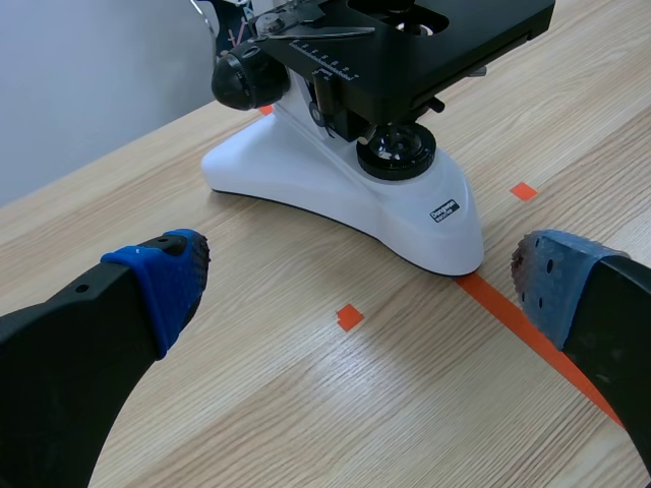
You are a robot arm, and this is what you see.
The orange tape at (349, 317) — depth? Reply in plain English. I'd say 33.7 cm.
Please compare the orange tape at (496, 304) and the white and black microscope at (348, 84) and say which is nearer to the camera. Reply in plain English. The white and black microscope is in front.
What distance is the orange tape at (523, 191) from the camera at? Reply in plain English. Close to 39.3 cm.
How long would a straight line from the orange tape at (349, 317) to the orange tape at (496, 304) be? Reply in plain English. Looks like 12.1 cm.
